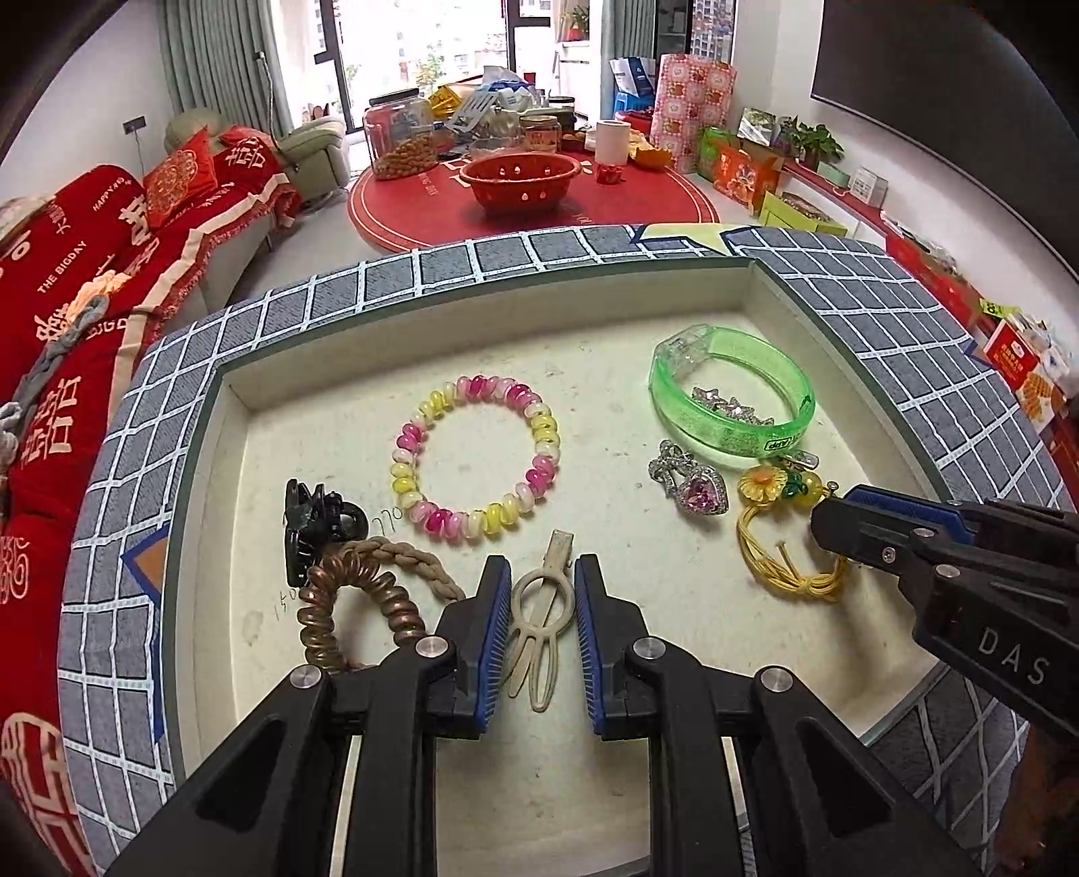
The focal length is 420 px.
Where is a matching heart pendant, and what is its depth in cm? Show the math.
Position in the image: (698, 490)
Edges: (676, 504), (702, 464)
Size in pixels = √((702 − 676)² + (504 − 464)²) = 48 px
Real size ≈ 1.7 cm
Distance from the camera = focal length × real size / size in pixels = 420 × 1.7 / 48 = 14.9 cm
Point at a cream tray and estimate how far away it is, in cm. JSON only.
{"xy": [473, 297], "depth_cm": 17.4}
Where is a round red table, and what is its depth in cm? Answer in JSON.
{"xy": [421, 209], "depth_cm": 58.8}
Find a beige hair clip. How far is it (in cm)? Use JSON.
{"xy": [540, 621], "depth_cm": 12.0}
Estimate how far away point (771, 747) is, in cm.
5.0
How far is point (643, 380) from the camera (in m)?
0.180
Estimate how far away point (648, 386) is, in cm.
17.8
